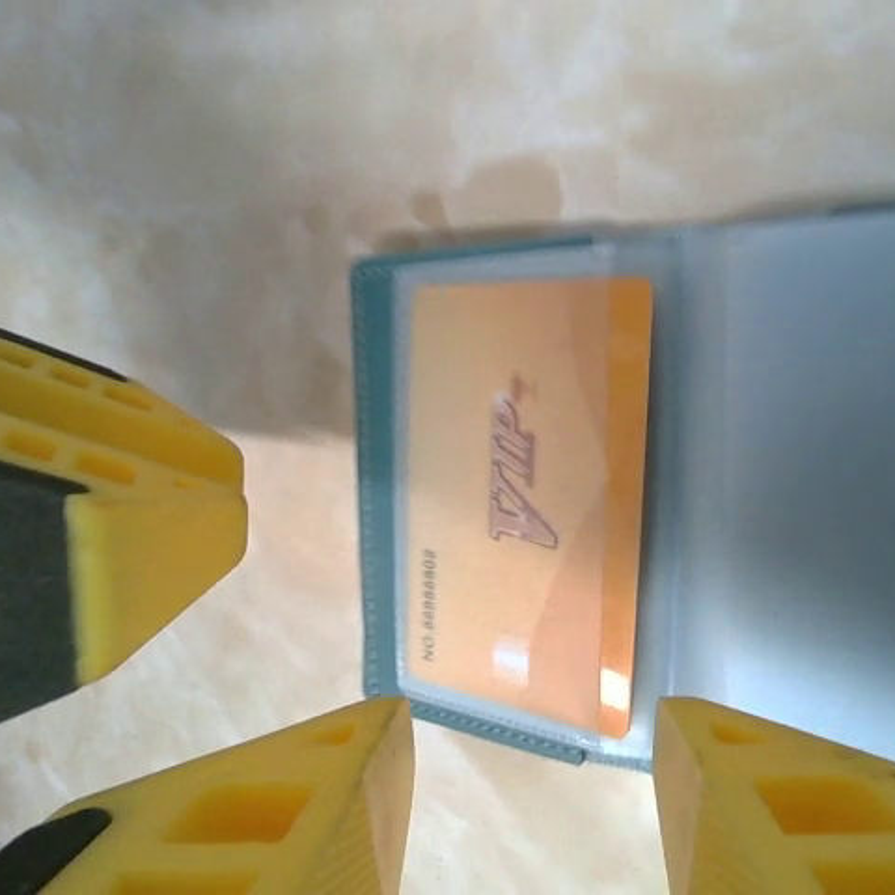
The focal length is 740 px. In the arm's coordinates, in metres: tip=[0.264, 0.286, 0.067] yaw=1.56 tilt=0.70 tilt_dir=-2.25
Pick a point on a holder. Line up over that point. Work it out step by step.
Holder: pixel (866, 373)
Spot straight below the gripper: (670, 644)
Gap right in the image ~ 0.032 m
Gap up in the image ~ 0.046 m
Image right, in the arm's axes = (cos(yaw), sin(yaw)) = (cos(1.56), sin(1.56)) = (0.011, 1.000)
Image up, in the arm's axes = (-sin(yaw), cos(yaw)) = (-1.000, 0.011)
Move = gap right * image right + gap up * image up = 0.032 * (0.011, 1.000) + 0.046 * (-1.000, 0.011) = (-0.046, 0.033) m
New position = tip + move = (0.264, 0.286) + (-0.046, 0.033) = (0.218, 0.319) m
Length of the move = sqrt((-0.046)**2 + 0.033**2) = 0.057 m
Lined up already (within 0.02 m)? 0.057 >= 0.02, so no
